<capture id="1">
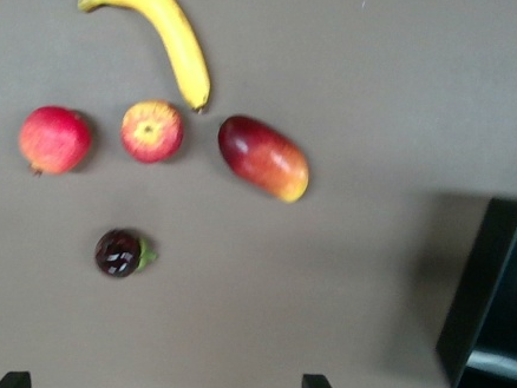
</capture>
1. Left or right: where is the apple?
left
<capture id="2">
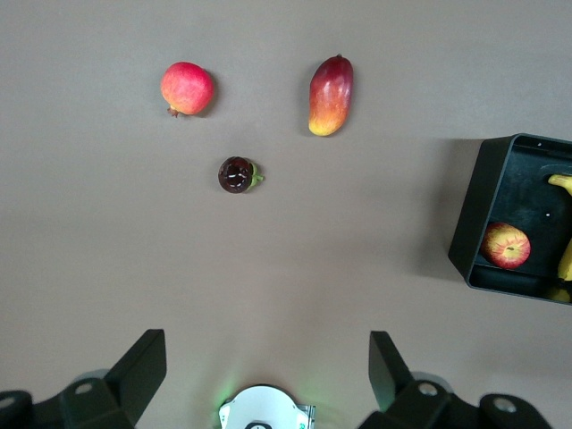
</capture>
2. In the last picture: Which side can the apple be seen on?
right
